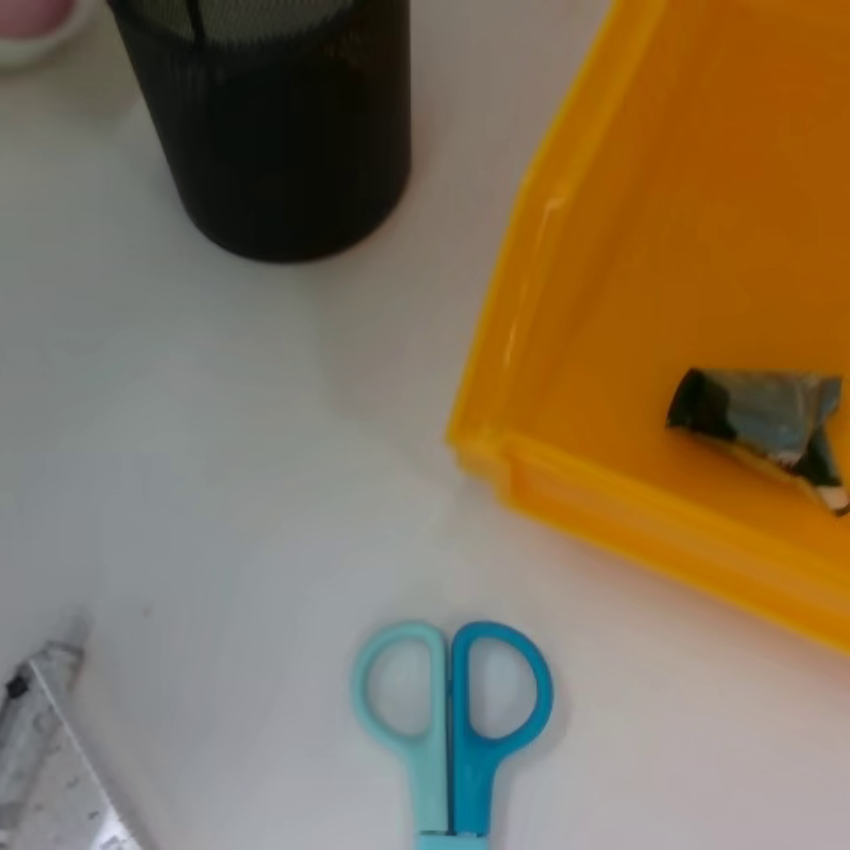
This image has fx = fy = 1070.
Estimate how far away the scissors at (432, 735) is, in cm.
27.9
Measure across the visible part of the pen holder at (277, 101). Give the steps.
Physical span: about 7.6 cm
Edges: (158, 131), (409, 131)
Span in pixels = 409 - 158 = 251 px
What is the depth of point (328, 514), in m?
0.317
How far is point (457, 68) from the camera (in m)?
0.373
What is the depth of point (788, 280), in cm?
32.8
